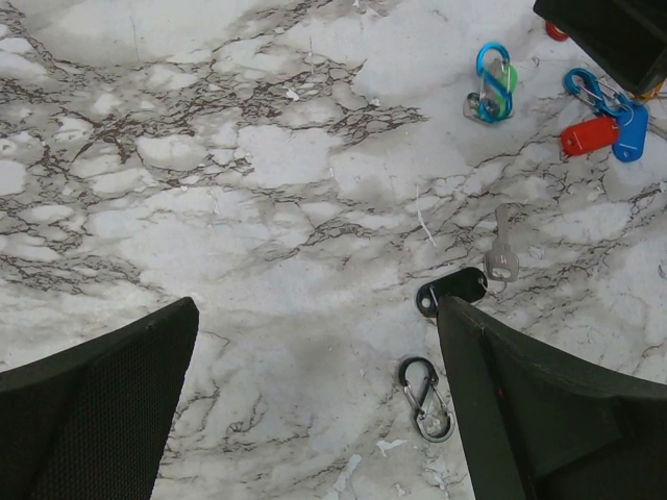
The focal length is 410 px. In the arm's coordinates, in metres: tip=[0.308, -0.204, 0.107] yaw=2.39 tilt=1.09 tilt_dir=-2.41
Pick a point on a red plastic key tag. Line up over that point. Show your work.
Red plastic key tag: pixel (585, 138)
Going straight down, the gripper lands at: (297, 319)
Gap right in the image ≈ 0.203 m
Gap up in the image ≈ 0.128 m
Image right, in the arm's axes = (cos(yaw), sin(yaw)) = (cos(2.39), sin(2.39)) = (-0.731, 0.683)
Image up, in the arm's axes = (-sin(yaw), cos(yaw)) = (-0.683, -0.731)
Move = gap right · image right + gap up · image up = 0.203 · (-0.731, 0.683) + 0.128 · (-0.683, -0.731) = (-0.236, 0.045) m
Goal = tip + move = (0.308, -0.204) + (-0.236, 0.045) = (0.072, -0.159) m
Distance to move = √((-0.236)² + 0.045²) = 0.240 m
Lined up to begin with (within 0.02 m)? 0.240 ≥ 0.02, so no
